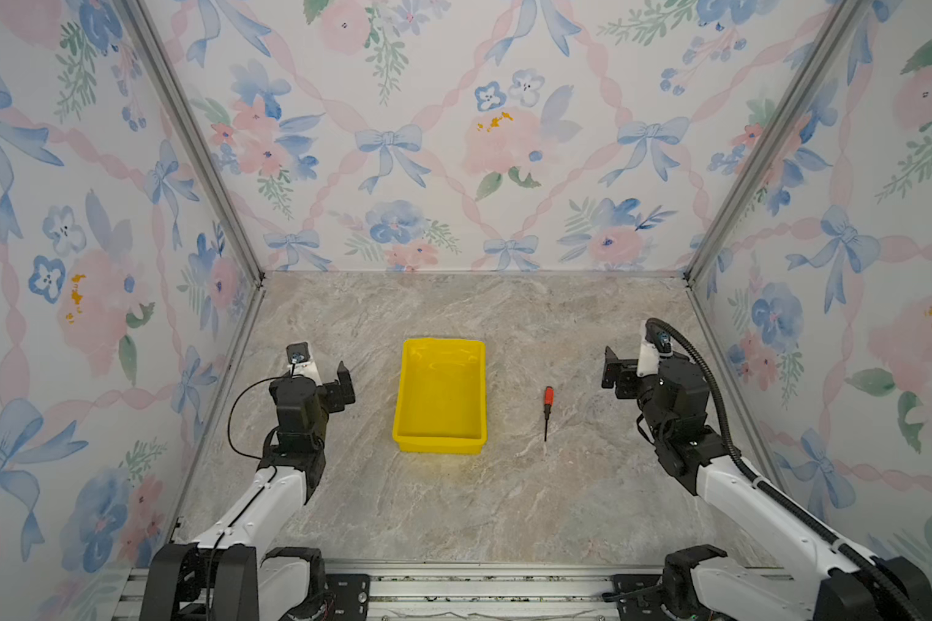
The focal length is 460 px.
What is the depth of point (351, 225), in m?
1.140
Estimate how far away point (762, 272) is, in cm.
100.9
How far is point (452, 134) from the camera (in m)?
0.961
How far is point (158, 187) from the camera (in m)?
0.860
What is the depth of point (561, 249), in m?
1.202
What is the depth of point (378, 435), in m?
0.939
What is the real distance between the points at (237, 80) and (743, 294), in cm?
117.3
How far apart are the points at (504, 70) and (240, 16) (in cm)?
47.6
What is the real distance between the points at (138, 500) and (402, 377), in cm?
50.9
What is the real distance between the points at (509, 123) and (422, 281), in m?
0.450
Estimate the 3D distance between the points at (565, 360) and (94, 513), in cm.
90.9
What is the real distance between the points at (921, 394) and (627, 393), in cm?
39.3
